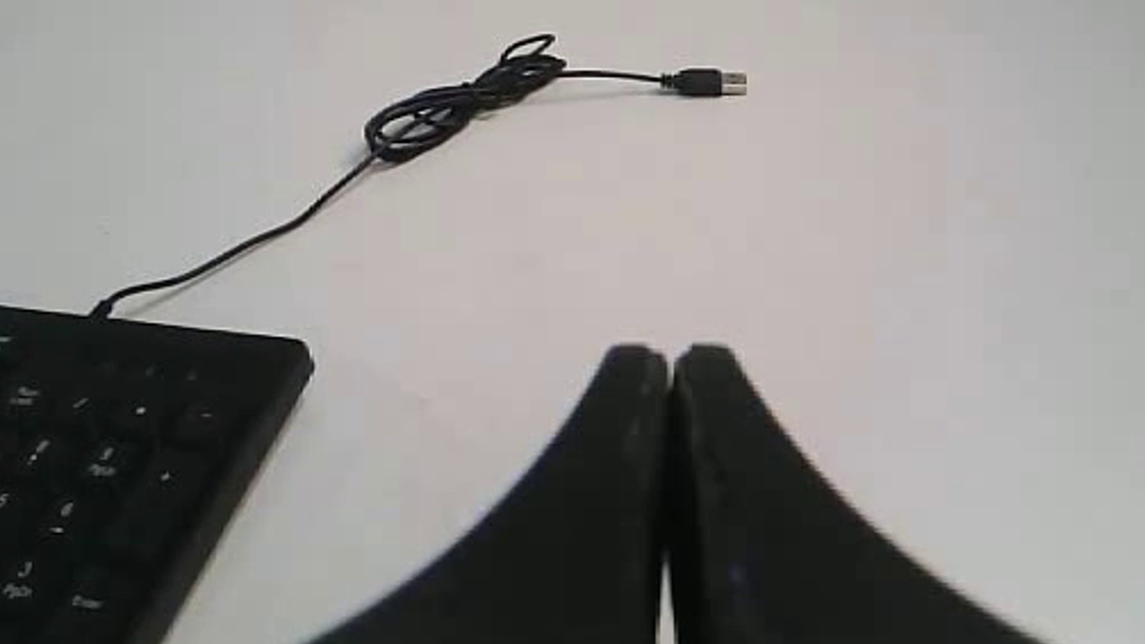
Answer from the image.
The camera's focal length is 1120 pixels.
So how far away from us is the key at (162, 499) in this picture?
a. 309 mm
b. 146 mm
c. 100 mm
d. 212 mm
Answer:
a. 309 mm
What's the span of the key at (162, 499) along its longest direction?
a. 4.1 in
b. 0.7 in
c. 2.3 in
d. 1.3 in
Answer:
d. 1.3 in
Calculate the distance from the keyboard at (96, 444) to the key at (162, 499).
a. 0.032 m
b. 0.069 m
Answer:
a. 0.032 m
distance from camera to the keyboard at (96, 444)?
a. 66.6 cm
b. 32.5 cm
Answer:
b. 32.5 cm
